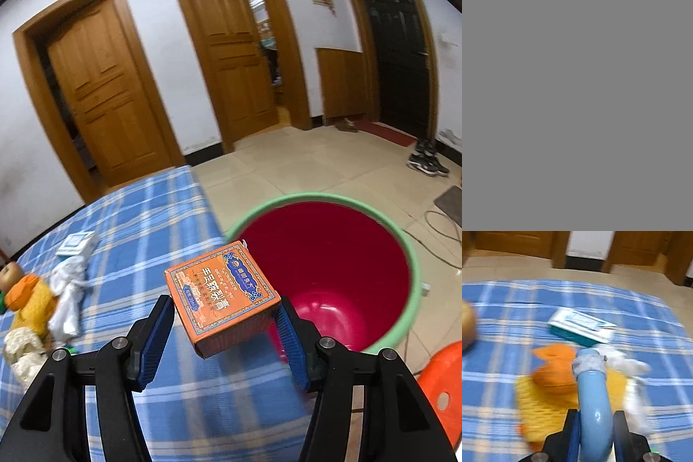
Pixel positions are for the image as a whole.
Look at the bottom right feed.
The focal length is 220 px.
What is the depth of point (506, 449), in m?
0.185
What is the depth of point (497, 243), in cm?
171.3
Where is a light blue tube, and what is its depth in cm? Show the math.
Location: (593, 395)
Opposite edges: (578, 409), (611, 407)
Apparent size = sqrt((611 - 578)^2 + (409 - 407)^2) = 33 px
Real size ≈ 1.7 cm
Distance = focal length * real size / apparent size = 220 * 1.7 / 33 = 11.3 cm
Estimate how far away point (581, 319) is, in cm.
32.6
